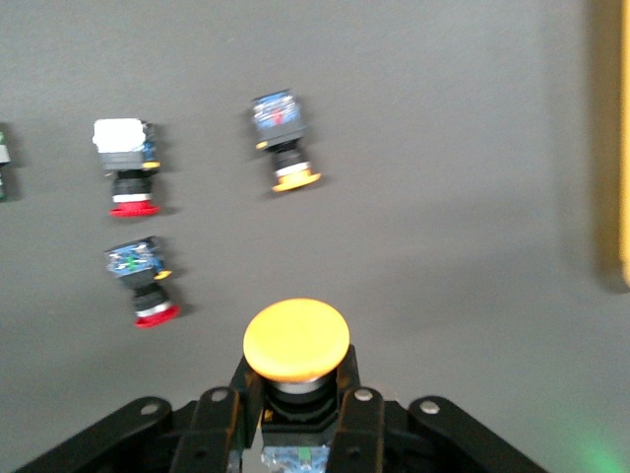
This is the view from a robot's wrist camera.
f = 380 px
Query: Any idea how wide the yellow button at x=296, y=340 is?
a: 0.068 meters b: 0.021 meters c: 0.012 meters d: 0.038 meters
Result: d
